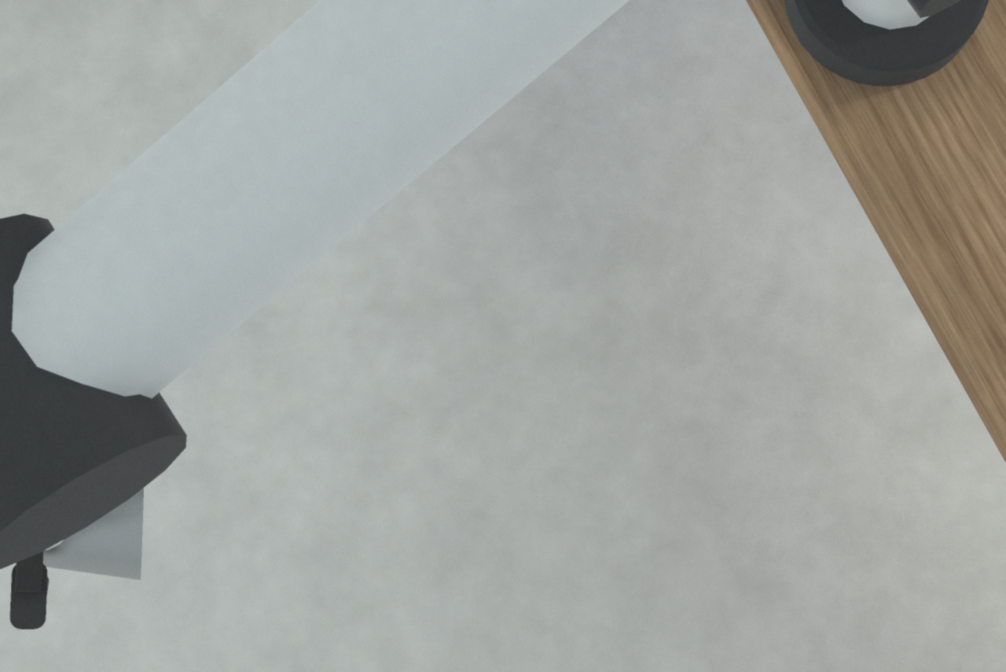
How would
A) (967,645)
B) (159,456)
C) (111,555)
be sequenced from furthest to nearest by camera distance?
1. (967,645)
2. (111,555)
3. (159,456)

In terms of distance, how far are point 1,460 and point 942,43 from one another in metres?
0.61

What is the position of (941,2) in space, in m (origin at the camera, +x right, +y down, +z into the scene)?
(0.216, -0.164, 0.915)

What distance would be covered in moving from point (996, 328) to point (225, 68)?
0.98m

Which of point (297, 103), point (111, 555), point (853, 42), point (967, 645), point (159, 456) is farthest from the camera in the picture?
point (967, 645)

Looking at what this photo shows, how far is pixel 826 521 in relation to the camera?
1.72 m

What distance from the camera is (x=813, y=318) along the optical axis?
1754mm

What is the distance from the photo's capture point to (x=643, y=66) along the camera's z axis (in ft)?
5.89

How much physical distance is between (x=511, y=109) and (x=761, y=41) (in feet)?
0.82

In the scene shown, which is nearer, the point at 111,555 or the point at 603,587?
the point at 111,555

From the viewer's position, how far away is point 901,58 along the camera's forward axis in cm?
101.4

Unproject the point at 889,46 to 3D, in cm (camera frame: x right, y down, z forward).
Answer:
(21.1, -15.8, 101.6)

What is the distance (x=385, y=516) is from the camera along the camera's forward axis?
173.0 cm

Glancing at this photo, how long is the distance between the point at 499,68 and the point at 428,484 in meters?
1.18

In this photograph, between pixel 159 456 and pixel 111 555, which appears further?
pixel 111 555

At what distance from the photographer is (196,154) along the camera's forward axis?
59.2 cm

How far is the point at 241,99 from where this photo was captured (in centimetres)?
59.1

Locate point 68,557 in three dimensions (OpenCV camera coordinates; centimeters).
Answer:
(-20.6, 10.5, 88.0)

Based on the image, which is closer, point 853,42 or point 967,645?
point 853,42

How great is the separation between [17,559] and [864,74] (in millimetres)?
574

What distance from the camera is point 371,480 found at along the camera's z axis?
1.74 meters

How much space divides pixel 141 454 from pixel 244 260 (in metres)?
0.08

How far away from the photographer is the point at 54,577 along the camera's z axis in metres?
1.73
